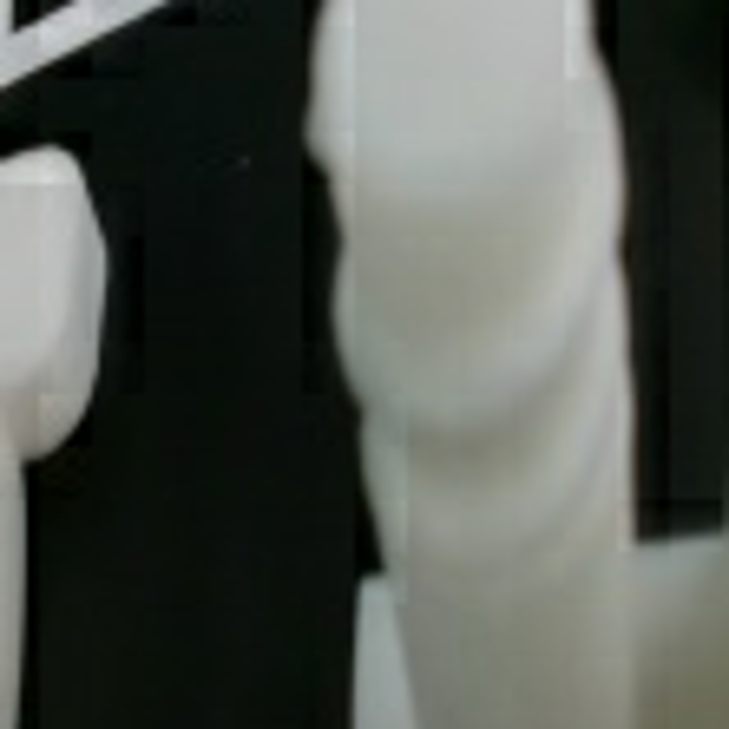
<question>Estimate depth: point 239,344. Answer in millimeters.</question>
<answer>Around 204 mm</answer>
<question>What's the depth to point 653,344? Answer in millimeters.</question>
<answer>Around 182 mm</answer>
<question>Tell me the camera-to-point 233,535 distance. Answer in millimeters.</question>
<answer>Around 186 mm</answer>
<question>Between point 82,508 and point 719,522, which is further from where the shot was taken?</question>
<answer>Point 82,508</answer>
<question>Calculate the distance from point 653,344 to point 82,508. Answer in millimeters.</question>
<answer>Around 106 mm</answer>
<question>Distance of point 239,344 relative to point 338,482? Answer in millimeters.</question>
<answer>Around 31 mm</answer>
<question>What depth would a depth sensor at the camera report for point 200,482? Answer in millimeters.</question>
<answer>Around 192 mm</answer>
